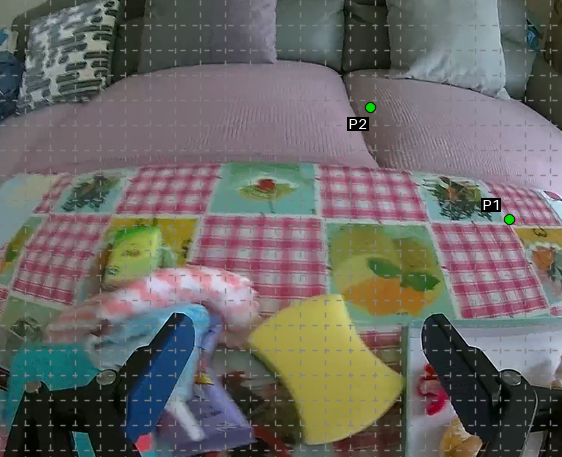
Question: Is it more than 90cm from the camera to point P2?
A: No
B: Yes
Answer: A

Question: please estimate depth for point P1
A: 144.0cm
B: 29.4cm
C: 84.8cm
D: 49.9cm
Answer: B

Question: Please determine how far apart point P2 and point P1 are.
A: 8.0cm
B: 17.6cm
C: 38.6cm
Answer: C

